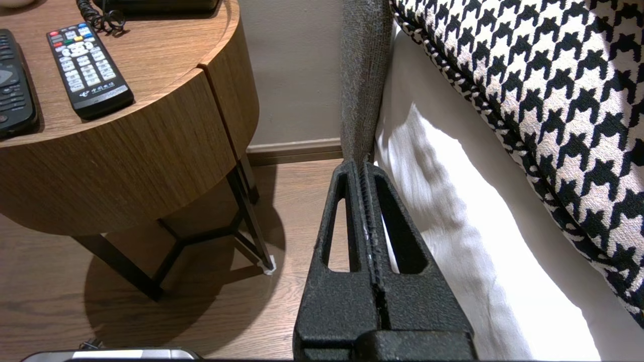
depth to point 387,52	43.6 centimetres
distance from camera to point 208,73	36.2 centimetres
point 16,114/point 399,29 farther from lens	Point 399,29
distance camera to point 206,32	41.9 centimetres
depth to point 165,66	37.3 centimetres
